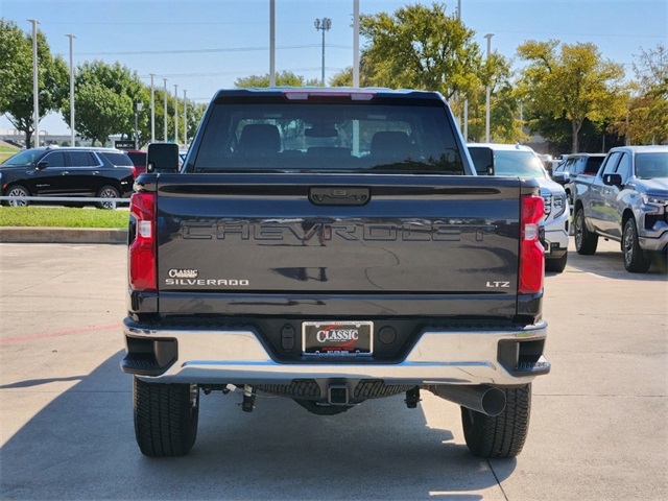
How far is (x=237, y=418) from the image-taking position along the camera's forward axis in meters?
5.92

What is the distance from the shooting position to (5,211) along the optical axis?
20.2 m

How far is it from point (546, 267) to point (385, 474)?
9491 millimetres

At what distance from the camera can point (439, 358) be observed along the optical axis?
13.8ft

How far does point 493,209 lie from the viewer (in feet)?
13.9

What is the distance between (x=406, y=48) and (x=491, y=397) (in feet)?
113

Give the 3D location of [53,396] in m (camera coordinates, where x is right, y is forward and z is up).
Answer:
(-1.99, 6.32, -1.03)

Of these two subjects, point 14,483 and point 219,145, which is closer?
point 14,483

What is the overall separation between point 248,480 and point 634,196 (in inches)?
403

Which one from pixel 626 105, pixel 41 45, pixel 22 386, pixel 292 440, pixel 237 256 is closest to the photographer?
pixel 237 256

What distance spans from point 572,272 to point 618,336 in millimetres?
5071

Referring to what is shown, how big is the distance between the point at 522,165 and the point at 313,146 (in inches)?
373

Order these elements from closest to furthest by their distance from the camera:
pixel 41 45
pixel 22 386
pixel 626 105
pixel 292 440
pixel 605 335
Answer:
1. pixel 292 440
2. pixel 22 386
3. pixel 605 335
4. pixel 626 105
5. pixel 41 45

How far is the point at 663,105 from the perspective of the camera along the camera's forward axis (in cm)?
4178

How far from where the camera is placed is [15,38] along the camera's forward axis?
53.5 metres

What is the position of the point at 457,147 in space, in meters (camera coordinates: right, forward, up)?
(0.79, 5.66, 0.65)

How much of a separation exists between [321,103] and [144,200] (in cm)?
174

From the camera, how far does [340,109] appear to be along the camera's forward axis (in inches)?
223

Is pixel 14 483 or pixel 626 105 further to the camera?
pixel 626 105

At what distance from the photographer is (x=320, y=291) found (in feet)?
13.8

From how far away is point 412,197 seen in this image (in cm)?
421

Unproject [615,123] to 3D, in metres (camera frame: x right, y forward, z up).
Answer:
(17.41, 55.19, 7.85)

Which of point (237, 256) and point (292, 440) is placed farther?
point (292, 440)
